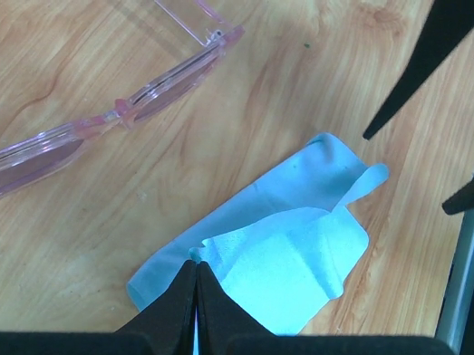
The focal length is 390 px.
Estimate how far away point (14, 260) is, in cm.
15.7
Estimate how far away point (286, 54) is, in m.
0.234
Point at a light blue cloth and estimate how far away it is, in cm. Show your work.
Pixel: (281, 242)
Edges: (232, 197), (316, 312)
Size in the image = sqrt((316 - 232)**2 + (312 - 197)**2) = 142 px
Real size ~ 7.4 cm
Distance from the camera = focal length * real size / size in the image = 390 * 7.4 / 142 = 20.3 cm
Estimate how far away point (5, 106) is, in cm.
16.8
